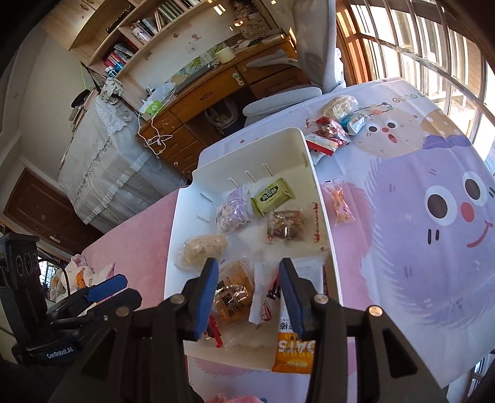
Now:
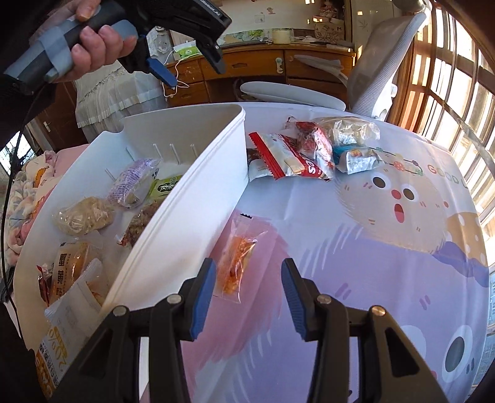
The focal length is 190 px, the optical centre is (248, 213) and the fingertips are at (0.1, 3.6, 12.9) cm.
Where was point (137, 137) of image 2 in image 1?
[207, 182]
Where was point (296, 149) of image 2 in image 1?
[326, 136]
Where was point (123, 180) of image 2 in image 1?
[234, 207]
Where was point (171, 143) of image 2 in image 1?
[246, 170]
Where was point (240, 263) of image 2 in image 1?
[343, 201]
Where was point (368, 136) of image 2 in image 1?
[352, 106]
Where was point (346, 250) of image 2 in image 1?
[380, 171]
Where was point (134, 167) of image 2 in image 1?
[236, 196]
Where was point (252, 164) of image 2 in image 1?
[312, 156]
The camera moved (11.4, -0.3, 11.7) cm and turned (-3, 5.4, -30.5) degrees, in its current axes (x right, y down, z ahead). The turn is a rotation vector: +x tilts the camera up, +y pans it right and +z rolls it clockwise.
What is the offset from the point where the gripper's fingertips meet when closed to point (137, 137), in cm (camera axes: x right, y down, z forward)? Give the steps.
Same point in image 1: (207, 182)
Lens distortion: too large to triangulate
Depth by eye ≈ 24.3 cm
Right of the camera ≈ -17.5 cm
Down from the camera ≈ -12.0 cm
Offset = (right, down, depth) - fingertips = (-17.5, -12.0, 24.3) - (0.1, 3.6, 12.9) = (-17.6, -15.6, 11.4) cm
Between the fingers? no
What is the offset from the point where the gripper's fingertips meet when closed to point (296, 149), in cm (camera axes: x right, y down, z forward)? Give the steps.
Same point in image 1: (326, 136)
Lens distortion: too large to triangulate
Depth by eye ≈ 18.7 cm
Right of the camera ≈ 5.1 cm
Down from the camera ≈ -6.7 cm
Offset = (right, down, depth) - fingertips = (5.1, -6.7, 18.7) - (0.1, 3.6, 12.9) = (5.0, -10.3, 5.8) cm
Between the fingers? no
